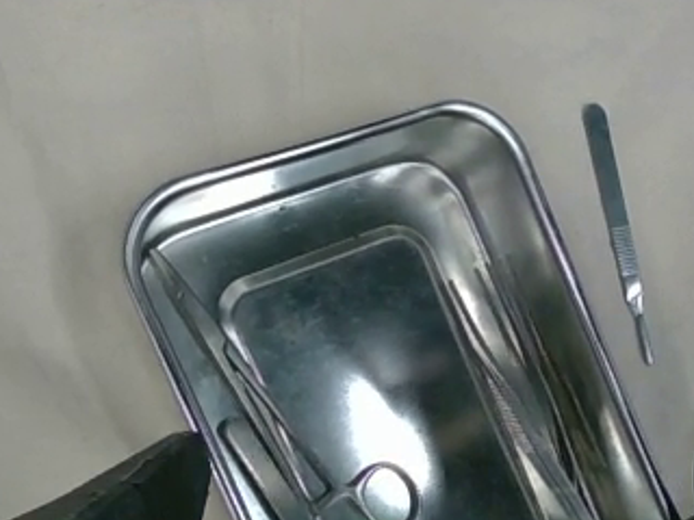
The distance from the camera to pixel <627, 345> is 37.6cm.
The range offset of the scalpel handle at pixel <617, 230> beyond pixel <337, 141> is 6.8cm.
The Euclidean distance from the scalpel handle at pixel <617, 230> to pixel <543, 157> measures 4.9cm.
